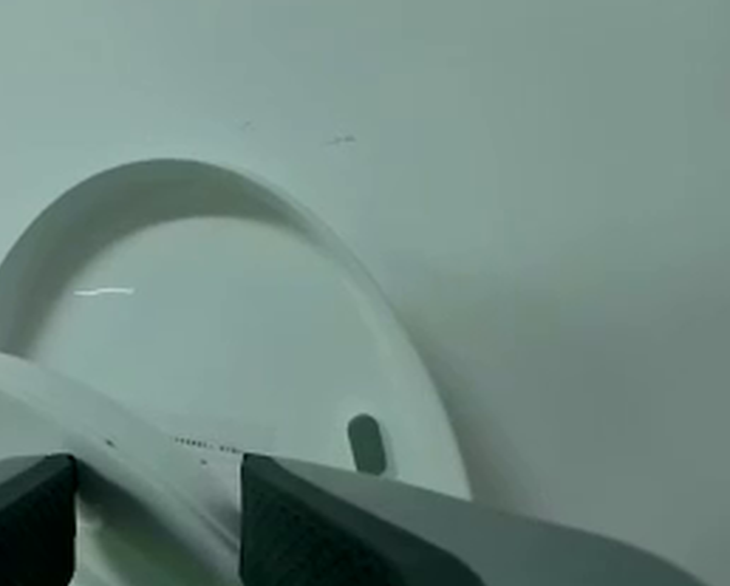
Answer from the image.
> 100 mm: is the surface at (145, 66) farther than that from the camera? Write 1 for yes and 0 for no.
1
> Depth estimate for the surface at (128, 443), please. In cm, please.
9.9 cm
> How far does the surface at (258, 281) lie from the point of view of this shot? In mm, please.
270 mm
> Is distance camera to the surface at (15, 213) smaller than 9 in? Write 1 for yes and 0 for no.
0
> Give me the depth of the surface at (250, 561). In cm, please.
10.4 cm
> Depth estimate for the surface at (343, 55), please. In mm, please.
281 mm
